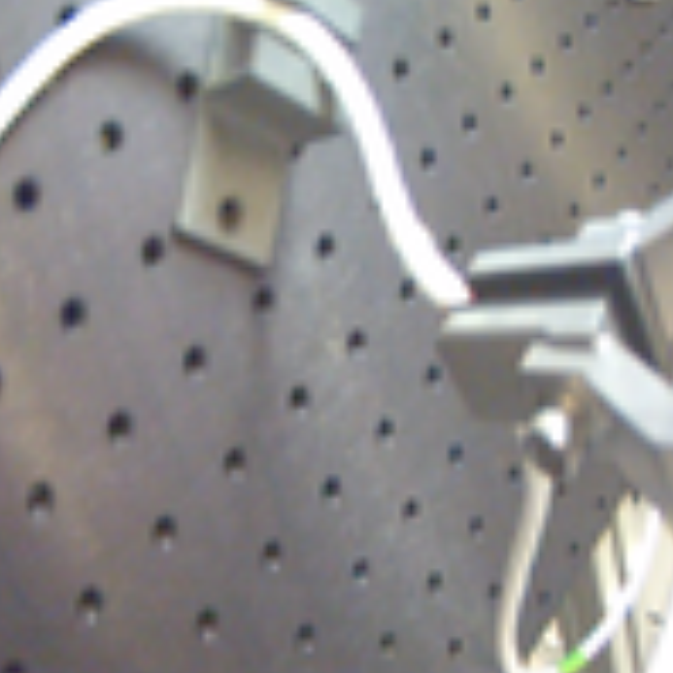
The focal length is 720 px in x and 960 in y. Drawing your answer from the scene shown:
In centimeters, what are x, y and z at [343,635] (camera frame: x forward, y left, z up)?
(21.6, -0.2, -7.0)

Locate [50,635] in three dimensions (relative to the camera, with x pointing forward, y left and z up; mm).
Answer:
(161, 70, -56)

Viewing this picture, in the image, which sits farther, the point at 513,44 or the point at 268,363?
the point at 513,44

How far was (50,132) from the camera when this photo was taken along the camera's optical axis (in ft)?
0.521

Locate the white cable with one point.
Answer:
(356, 112)

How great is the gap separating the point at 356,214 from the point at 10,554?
0.405 ft

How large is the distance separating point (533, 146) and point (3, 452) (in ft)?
0.681

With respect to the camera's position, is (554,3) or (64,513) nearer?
(64,513)

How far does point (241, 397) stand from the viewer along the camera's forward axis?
0.634ft

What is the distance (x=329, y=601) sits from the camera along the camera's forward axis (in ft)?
0.698

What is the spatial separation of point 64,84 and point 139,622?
0.104 m

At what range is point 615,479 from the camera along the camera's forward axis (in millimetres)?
314

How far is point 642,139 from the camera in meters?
0.325

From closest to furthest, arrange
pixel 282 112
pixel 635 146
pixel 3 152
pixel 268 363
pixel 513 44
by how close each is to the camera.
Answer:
1. pixel 3 152
2. pixel 282 112
3. pixel 268 363
4. pixel 513 44
5. pixel 635 146

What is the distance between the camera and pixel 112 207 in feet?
0.555

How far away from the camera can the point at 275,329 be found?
199mm

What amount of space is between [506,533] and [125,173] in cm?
17.3

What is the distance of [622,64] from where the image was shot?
1.031ft
